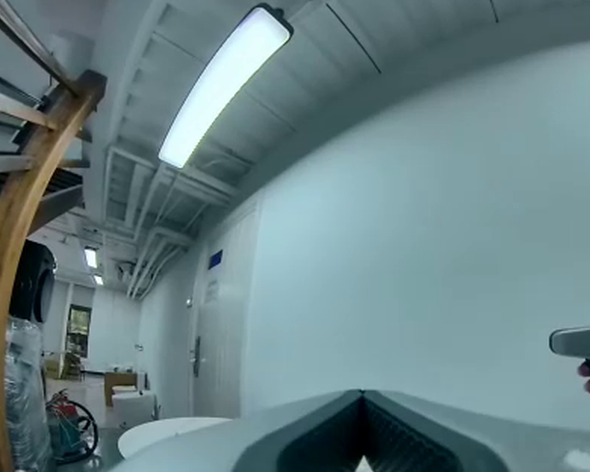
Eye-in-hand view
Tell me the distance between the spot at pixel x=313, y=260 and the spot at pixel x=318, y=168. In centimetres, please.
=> 50.8 cm
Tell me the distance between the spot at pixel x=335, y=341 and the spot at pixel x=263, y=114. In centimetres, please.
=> 148.1 cm
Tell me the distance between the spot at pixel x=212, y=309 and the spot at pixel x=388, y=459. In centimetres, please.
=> 180.9 cm
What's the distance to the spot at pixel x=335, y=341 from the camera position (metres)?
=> 0.741 m
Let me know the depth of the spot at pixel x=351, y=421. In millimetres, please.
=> 78 mm
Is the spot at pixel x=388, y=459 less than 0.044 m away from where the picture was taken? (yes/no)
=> No
